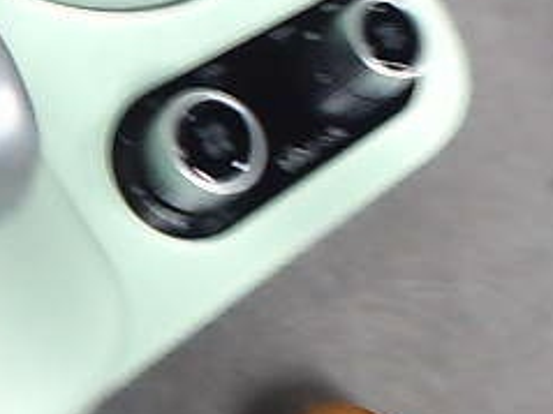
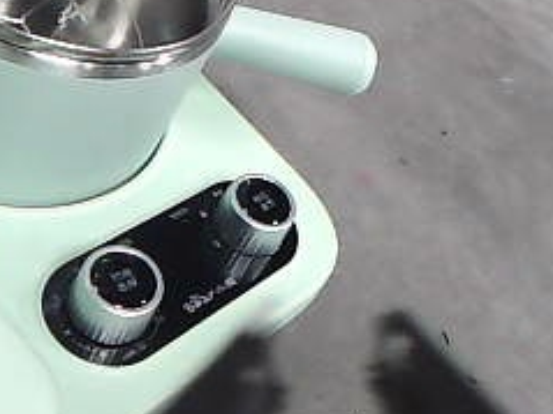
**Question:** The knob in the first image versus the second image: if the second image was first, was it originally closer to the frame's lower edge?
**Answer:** Yes

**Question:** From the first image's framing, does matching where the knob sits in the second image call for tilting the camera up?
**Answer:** Yes

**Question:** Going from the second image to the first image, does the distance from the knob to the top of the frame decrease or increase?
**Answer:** Decrease

